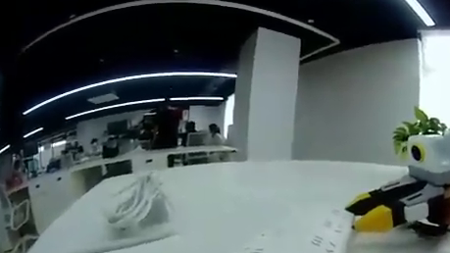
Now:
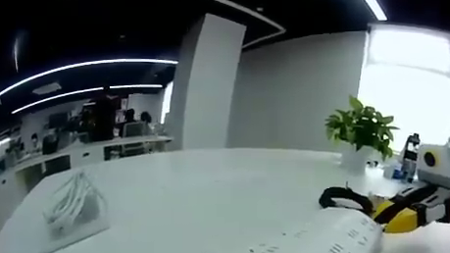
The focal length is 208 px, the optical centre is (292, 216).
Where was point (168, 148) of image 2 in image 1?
[233, 158]
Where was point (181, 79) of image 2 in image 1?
[242, 92]
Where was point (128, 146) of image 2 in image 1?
[192, 155]
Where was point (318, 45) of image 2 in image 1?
[373, 55]
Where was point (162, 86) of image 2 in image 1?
[223, 99]
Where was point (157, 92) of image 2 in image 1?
[218, 105]
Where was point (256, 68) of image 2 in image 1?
[313, 80]
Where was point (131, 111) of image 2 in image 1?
[192, 122]
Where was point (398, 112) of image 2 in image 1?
out of view
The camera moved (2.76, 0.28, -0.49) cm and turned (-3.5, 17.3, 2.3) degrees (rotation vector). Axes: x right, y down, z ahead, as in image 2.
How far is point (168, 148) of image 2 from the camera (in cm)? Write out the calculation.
In image 1: (233, 158)
Lens distortion: too large to triangulate
Depth: about 246.6 cm
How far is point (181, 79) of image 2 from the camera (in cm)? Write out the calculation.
In image 1: (242, 92)
Lens distortion: too large to triangulate
Depth: about 200.5 cm
